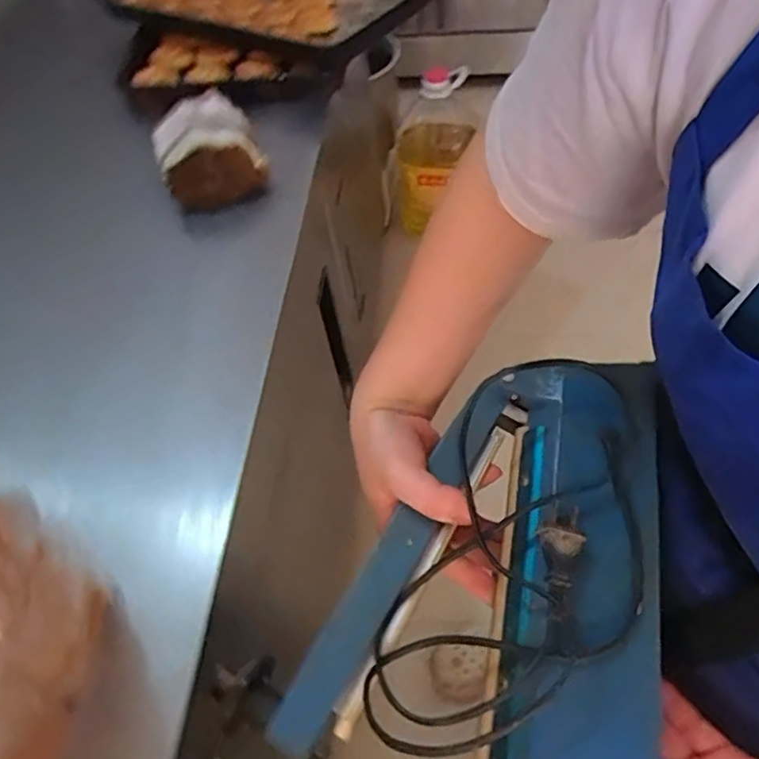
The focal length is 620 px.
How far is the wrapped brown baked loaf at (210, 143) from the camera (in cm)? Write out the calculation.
Opposite edges: (184, 98), (234, 204)
Real span ≈ 17.1 cm
Apparent span = √((234 - 184)² + (204 - 98)²) = 117 px
Depth = focal length × real span / apparent span = 620 × 17.1 / 117 = 90.6 cm
